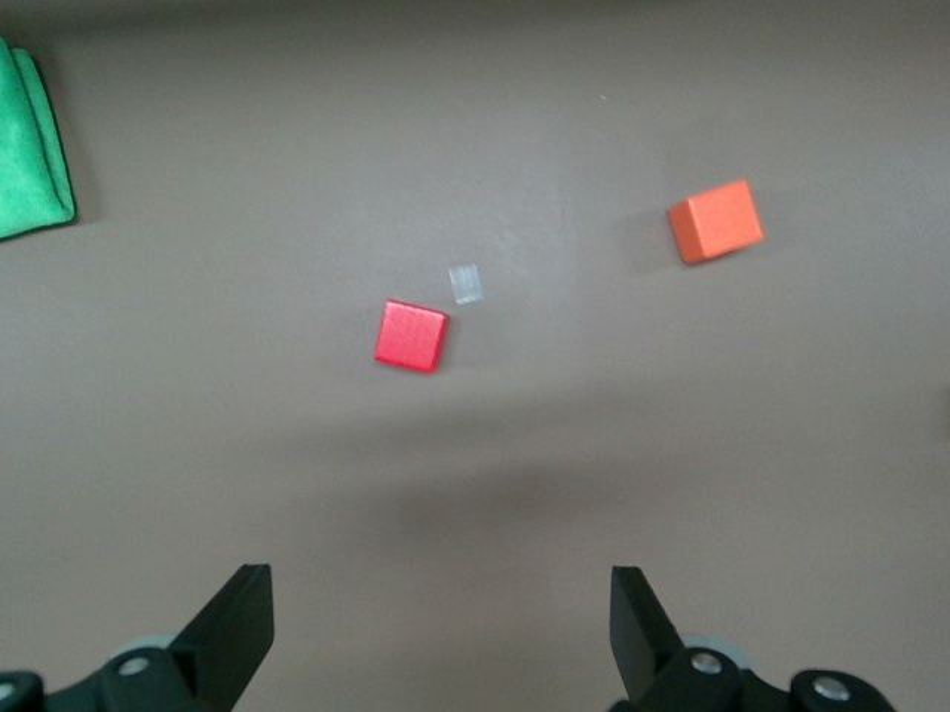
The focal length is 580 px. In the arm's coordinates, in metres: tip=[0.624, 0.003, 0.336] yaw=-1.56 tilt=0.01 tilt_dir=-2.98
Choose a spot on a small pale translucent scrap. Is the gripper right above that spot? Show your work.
Small pale translucent scrap: pixel (465, 282)
Spot straight below the gripper: (467, 394)
Offset right in the image: about 0.000 m
Offset up in the image: about 0.098 m
Image right, in the arm's axes = (cos(yaw), sin(yaw)) = (cos(-1.56), sin(-1.56)) = (0.011, -1.000)
Image up, in the arm's axes = (-sin(yaw), cos(yaw)) = (1.000, 0.011)
Move = offset right * image right + offset up * image up = 0.000 * (0.011, -1.000) + 0.098 * (1.000, 0.011) = (0.098, 0.001) m
New position = tip + move = (0.624, 0.003) + (0.098, 0.001) = (0.722, 0.004) m
Distance to move = sqrt(0.098^2 + 0.001^2) = 0.098 m
Lined up (within 0.02 m)? 0.098 >= 0.02, so no
